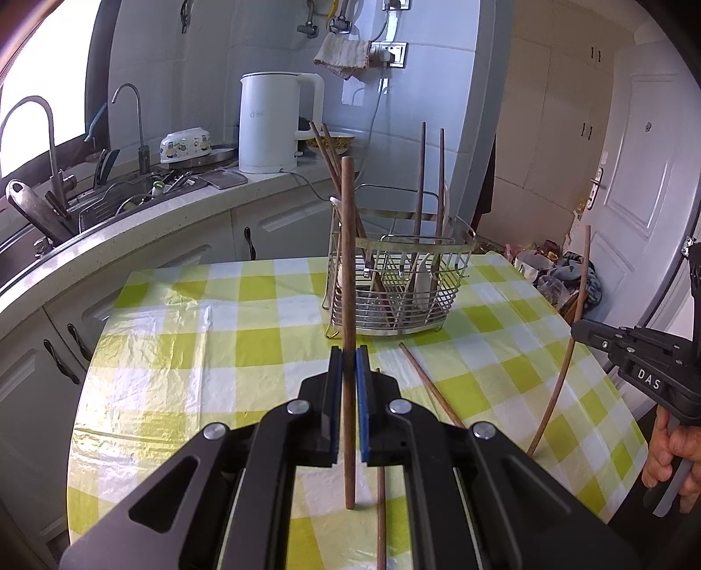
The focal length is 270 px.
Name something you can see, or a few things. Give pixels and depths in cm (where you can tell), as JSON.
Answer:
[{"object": "checked worktop", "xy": [184, 351], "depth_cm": 28.4}, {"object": "wire basket", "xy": [456, 250]}, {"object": "upright chopstick", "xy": [348, 272], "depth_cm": 11.8}]

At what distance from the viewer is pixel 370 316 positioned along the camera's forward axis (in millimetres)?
331

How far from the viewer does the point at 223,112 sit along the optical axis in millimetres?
708

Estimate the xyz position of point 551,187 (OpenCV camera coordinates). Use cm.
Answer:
(173.2, -86.2, 171.6)

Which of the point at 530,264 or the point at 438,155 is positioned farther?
the point at 530,264

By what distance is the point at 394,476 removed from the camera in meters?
0.207

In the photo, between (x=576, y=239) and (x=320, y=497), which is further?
(x=576, y=239)

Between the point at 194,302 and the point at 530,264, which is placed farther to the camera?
the point at 530,264

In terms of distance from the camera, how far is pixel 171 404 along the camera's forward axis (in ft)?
0.744

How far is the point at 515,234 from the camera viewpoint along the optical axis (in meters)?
2.119

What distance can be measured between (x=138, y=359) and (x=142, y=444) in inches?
4.63

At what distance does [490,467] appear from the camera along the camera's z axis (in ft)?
0.164

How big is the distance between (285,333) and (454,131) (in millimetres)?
645

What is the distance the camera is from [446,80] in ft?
1.711

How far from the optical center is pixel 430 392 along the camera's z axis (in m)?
0.286

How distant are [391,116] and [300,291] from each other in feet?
1.968

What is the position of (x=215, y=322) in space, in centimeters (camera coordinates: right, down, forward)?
(-17.8, 4.6, 32.9)

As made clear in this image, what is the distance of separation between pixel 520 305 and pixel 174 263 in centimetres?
68.4
